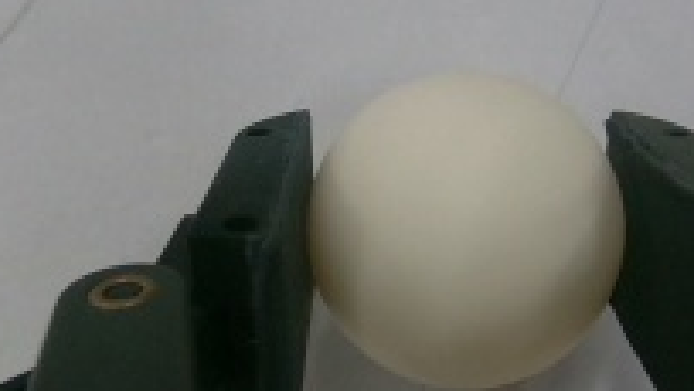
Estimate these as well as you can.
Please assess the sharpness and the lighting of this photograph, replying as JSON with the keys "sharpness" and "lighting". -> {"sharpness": "slightly soft", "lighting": "dim and diffuse"}
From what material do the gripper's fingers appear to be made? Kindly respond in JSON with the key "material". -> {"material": "dark plastic"}
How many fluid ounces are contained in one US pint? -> 16 fluid ounces
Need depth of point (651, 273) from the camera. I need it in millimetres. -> It's about 80 mm away.
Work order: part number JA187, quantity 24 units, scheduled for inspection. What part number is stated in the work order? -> The part number stated in the work order is JA187.
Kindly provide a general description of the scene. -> A smooth, off-white sphere is positioned between the two dark fingers of a gripper. Beneath them is a pale grey surface marked by a few thin lines. A brass-coloured ring is visible on the dark part at the lower left.
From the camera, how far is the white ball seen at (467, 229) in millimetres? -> Approximately 71 mm.
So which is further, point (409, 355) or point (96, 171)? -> That's point (96, 171).
